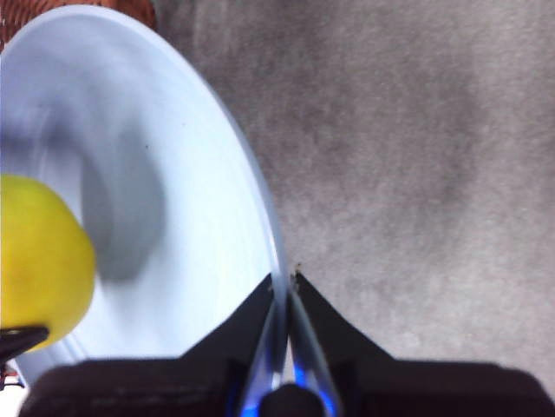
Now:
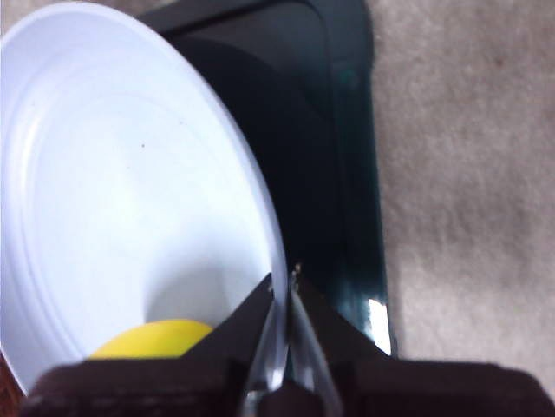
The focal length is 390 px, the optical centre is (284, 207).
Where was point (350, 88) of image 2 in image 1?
out of view
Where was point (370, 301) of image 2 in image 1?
out of view
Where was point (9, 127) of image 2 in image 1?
out of view
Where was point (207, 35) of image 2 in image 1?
out of view
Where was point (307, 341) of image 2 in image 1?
on the gripper
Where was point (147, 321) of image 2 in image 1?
out of view
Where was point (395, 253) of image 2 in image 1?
out of view
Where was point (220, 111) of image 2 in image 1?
moved
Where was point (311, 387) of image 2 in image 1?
on the gripper
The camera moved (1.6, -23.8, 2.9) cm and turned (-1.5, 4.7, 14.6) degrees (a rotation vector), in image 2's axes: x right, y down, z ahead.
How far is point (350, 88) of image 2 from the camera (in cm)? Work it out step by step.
Same point in image 1: out of view, so can't triangulate
Estimated depth: about 12.4 cm
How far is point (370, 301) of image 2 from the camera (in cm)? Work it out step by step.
Same point in image 1: out of view, so can't triangulate
Estimated depth: about 13.6 cm
